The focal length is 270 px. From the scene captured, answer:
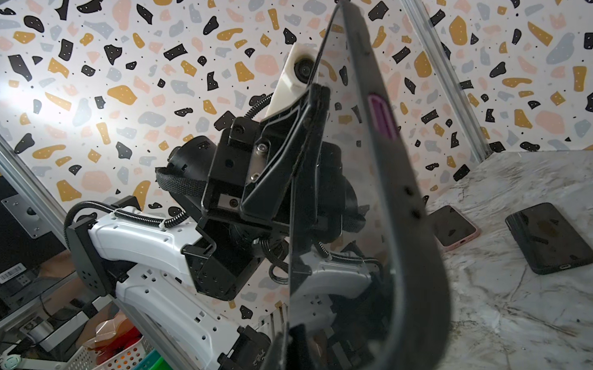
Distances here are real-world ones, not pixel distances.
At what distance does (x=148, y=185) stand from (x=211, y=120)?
22.0 cm

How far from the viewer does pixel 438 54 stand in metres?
0.75

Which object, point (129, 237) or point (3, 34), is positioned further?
point (3, 34)

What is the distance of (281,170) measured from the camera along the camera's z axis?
14.8 centimetres

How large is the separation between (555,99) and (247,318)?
892mm

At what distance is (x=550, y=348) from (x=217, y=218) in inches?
15.61

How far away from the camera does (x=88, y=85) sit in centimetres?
68.4

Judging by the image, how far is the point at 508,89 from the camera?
0.64 m

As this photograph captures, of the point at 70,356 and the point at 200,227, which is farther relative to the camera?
the point at 70,356

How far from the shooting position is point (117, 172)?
70.1 cm

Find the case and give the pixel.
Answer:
[412,288]

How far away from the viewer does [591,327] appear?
0.29 meters

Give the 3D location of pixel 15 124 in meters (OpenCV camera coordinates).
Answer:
(-0.636, -0.129, 0.658)

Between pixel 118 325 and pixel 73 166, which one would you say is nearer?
pixel 73 166

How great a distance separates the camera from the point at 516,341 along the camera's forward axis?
1.060 ft

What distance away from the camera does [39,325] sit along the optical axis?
0.68 m

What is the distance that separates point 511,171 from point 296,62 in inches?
25.90

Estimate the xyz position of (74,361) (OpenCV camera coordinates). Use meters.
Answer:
(-0.641, 0.482, 0.814)
